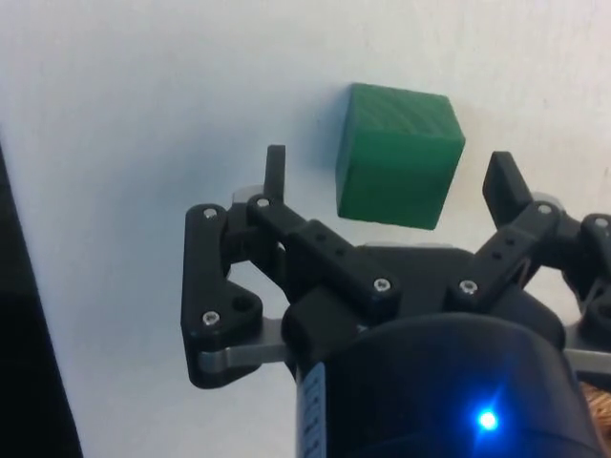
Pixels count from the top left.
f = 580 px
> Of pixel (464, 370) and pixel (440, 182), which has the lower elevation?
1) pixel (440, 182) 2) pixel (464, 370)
1
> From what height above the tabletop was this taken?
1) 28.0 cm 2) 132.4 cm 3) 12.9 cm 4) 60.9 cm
1
